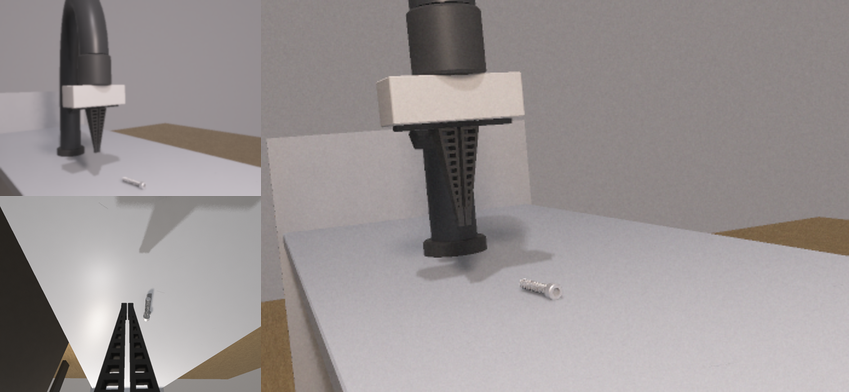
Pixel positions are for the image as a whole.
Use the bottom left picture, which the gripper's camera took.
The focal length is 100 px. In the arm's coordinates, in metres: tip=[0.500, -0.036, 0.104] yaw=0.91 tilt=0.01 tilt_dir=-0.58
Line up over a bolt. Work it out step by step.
Bolt: at (146, 309)
Going straight down, the gripper lands at: (127, 276)
Gap right in the picture ≈ 0.040 m
Gap up in the picture ≈ -0.071 m
Picture right, in the arm's axes = (cos(yaw), sin(yaw)) = (cos(0.91), sin(0.91)) = (0.614, 0.790)
Picture up, in the arm's axes = (-sin(yaw), cos(yaw)) = (-0.790, 0.614)
Move = gap right × picture right + gap up × picture up = 0.040 × (0.614, 0.790) + (-0.071) × (-0.790, 0.614) = (0.081, -0.012) m
Target = tip + move = (0.500, -0.036) + (0.081, -0.012) = (0.581, -0.048) m
Length of the move = √(0.081² + (-0.012)²) = 0.082 m
Lined up before the move (within 0.02 m)? 0.082 ≥ 0.02, so no
